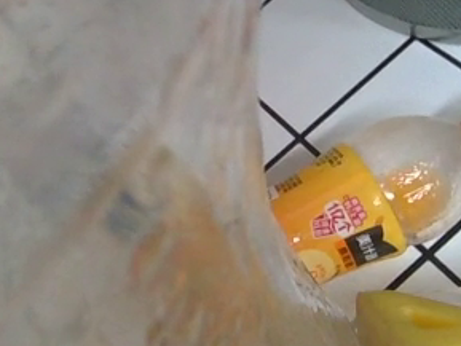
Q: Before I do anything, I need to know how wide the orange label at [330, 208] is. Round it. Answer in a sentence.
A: The width across the orange label at [330, 208] works out to 5 cm.
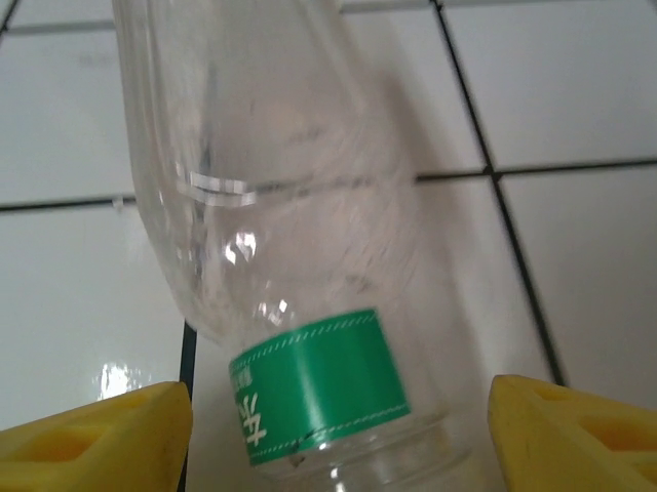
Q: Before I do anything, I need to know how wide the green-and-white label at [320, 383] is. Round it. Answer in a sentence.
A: The width across the green-and-white label at [320, 383] works out to 2 cm.
